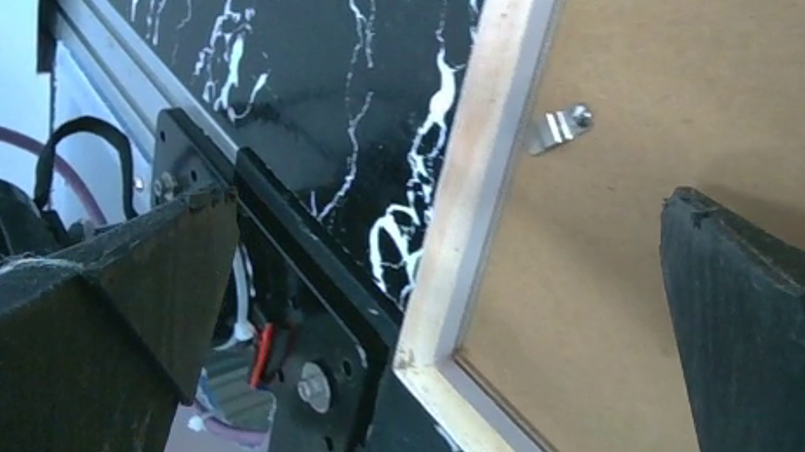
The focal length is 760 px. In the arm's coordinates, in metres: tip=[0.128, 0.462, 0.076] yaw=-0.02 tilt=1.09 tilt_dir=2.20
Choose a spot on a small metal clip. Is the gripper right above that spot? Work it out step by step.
Small metal clip: at (558, 126)
Spot straight below the gripper: (593, 177)
Gap right in the image ≈ -0.009 m
Gap up in the image ≈ 0.012 m
Image right, in the arm's axes = (cos(yaw), sin(yaw)) = (cos(-0.02), sin(-0.02)) = (1.000, -0.020)
Image up, in the arm's axes = (-sin(yaw), cos(yaw)) = (0.020, 1.000)
Move = gap right × image right + gap up × image up = -0.009 × (1.000, -0.020) + 0.012 × (0.020, 1.000) = (-0.009, 0.012) m
Target = tip + move = (0.128, 0.462) + (-0.009, 0.012) = (0.119, 0.474) m
Distance to move = √((-0.009)² + 0.012²) = 0.015 m
Lined up (within 0.02 m)? 0.015 < 0.02, so yes
